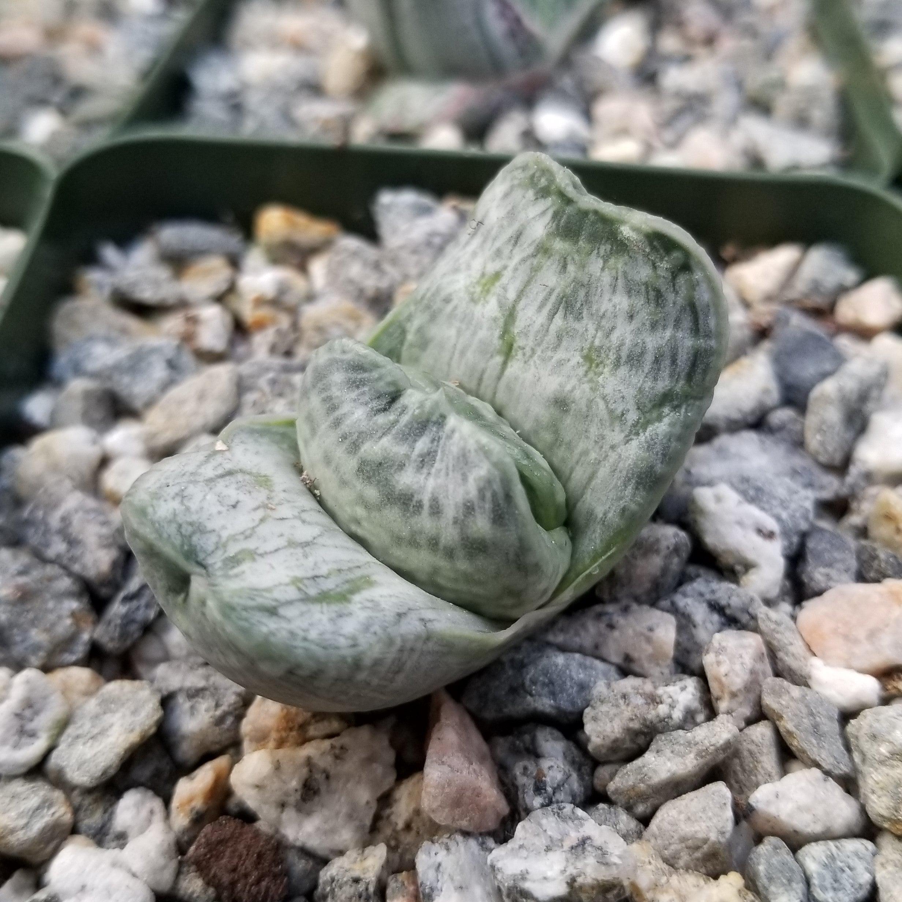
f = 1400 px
Q: How wide is the gray pebble near (754, 478) where the fingers would close on it, in cm? Reply in plain English.
A: Just about 1.3cm.
Q: Tell me how far it is between the succulent plant near (446, 455) and the gray pebble near (754, 478). Measure in cm. Reply in plain English.
A: Somewhere around 3.7cm.
Q: Let me know the depth of the gray pebble near (754, 478). Measure in cm. Reply in plain English.
A: Around 11.7cm.
